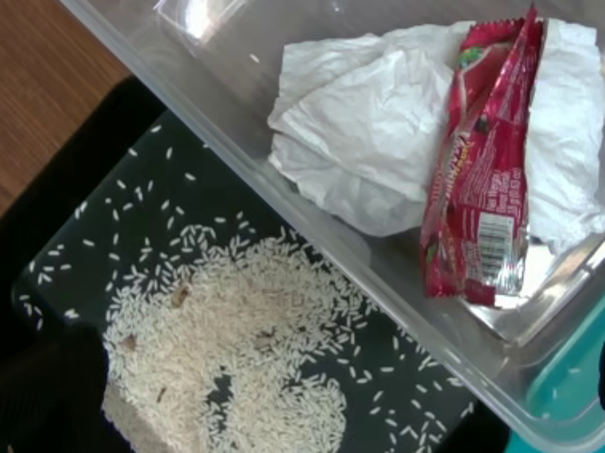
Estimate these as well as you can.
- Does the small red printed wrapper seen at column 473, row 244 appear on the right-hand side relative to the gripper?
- Yep
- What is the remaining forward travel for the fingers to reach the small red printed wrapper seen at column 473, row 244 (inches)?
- 5.0 in
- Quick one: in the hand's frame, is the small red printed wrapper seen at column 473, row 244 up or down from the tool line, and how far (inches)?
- 2.5 in down
